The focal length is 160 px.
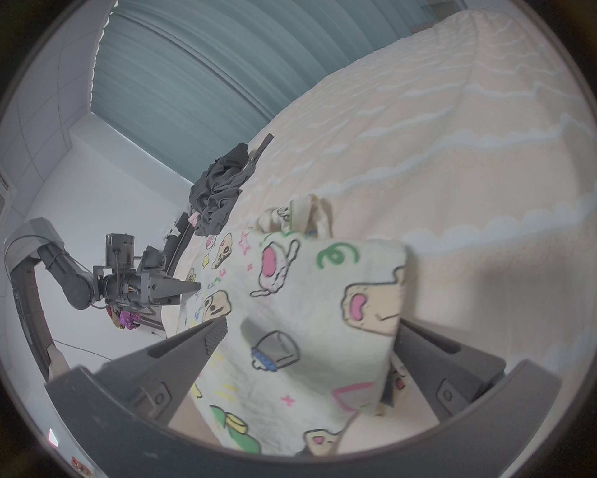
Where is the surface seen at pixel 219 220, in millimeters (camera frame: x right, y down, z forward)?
(-210, -51, 401)

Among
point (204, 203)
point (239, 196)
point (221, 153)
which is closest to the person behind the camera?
point (239, 196)

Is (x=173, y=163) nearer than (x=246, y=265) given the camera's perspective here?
No

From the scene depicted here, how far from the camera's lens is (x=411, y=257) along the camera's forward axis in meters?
0.085

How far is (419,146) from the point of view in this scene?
0.113 m

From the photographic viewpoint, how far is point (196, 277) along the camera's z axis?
217mm

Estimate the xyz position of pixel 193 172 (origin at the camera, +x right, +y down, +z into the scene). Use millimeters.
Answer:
(-1456, -932, 1899)

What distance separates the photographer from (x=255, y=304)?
110 millimetres

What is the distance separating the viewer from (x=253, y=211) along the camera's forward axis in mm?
303

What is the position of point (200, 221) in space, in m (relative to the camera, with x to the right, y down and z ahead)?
(-0.283, -0.053, 0.423)

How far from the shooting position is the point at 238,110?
3.903ft

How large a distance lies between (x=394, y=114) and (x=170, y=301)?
421 mm

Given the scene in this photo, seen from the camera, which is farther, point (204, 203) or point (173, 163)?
point (173, 163)

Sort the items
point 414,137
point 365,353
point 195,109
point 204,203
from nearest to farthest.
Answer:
point 365,353, point 414,137, point 204,203, point 195,109

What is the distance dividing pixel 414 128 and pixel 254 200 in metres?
0.300

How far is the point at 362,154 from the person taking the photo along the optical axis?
163 mm

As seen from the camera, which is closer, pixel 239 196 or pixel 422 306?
pixel 422 306

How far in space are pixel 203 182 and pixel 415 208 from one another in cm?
65.9

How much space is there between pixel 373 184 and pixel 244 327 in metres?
0.157

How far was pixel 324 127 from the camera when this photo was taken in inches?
11.06

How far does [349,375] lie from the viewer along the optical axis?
0.062 metres

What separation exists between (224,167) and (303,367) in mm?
702

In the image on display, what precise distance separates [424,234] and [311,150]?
0.243 meters
